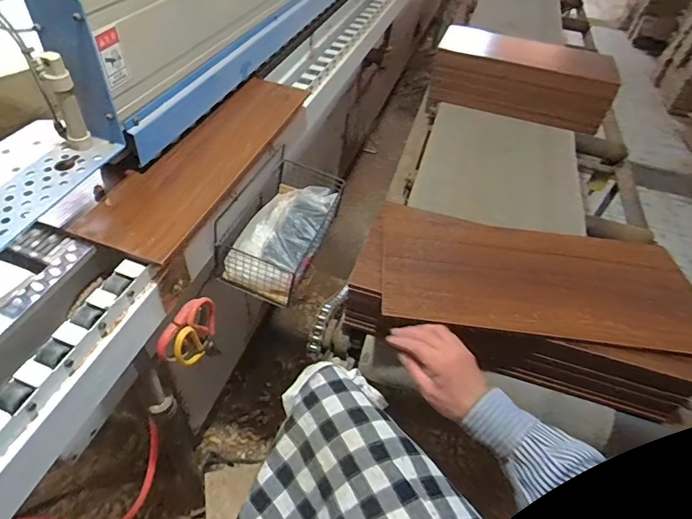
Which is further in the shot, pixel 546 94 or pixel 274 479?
pixel 546 94

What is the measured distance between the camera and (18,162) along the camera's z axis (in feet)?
1.880

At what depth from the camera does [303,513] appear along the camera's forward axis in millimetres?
582

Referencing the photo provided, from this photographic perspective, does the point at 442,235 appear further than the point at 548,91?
No

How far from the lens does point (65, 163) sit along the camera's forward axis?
0.514 metres

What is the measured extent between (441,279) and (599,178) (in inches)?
44.11

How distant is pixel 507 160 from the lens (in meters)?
1.365

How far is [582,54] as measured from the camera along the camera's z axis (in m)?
1.466

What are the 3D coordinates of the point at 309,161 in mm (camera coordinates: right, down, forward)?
(-139, -364, 1581)

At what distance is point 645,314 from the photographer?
687 mm

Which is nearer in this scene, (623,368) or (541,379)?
(623,368)

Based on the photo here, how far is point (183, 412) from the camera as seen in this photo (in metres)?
1.041

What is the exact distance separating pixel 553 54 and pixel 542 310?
1.199 meters

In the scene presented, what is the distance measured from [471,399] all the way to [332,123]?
124.7 cm

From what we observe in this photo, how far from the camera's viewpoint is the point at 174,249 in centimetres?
53.6

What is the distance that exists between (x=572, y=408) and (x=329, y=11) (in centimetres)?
111.7

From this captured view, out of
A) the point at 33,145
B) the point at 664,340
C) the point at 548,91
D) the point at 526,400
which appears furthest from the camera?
the point at 548,91

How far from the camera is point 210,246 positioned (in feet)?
2.127

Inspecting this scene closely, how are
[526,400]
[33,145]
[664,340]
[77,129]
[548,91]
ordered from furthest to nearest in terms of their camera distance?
[548,91] > [526,400] > [664,340] > [33,145] > [77,129]

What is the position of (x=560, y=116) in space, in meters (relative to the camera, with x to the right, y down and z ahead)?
(0.672, -0.453, 1.417)

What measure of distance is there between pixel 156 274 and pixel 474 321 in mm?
448

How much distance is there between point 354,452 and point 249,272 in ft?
0.991

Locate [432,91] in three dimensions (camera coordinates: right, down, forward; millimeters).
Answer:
(286, -565, 1468)
